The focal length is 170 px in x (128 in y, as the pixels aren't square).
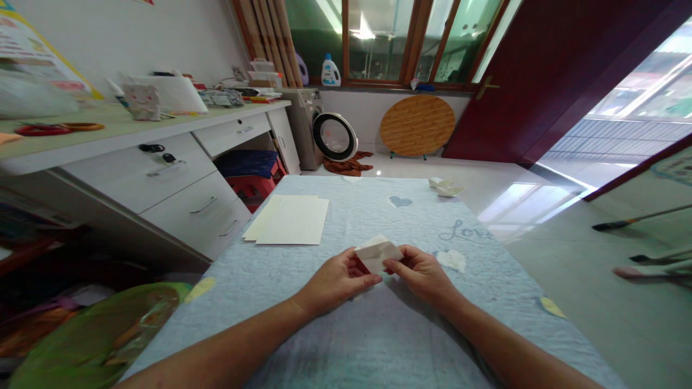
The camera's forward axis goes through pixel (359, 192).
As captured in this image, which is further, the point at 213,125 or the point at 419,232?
the point at 213,125

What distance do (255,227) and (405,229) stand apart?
35.9cm

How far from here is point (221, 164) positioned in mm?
827

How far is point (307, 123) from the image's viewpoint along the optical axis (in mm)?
1358

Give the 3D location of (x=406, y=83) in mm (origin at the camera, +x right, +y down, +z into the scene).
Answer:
(473, -1475, 1709)

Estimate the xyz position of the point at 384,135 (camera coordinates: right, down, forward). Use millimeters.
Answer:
(273, -856, 1911)

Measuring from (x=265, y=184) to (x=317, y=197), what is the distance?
51.1 cm

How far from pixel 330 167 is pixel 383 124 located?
0.861m

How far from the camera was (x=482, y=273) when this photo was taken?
1.069 ft

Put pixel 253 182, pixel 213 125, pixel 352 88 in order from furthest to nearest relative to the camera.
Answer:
1. pixel 352 88
2. pixel 253 182
3. pixel 213 125

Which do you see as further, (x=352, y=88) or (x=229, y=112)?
(x=352, y=88)

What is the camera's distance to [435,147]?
2.076 meters

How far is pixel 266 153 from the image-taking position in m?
0.916

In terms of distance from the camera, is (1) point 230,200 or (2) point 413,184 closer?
(2) point 413,184

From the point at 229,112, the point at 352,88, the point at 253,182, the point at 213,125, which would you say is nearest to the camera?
the point at 213,125

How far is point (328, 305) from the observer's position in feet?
0.719

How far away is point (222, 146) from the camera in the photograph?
65.2 cm

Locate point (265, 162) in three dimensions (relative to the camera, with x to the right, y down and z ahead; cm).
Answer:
(-48.1, -19.9, 85.2)

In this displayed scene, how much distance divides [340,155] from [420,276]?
1352 millimetres

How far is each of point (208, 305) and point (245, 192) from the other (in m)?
1.236

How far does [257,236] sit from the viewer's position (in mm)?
371

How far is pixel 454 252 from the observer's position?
36.3 cm

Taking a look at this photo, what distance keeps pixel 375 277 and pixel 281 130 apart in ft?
4.032
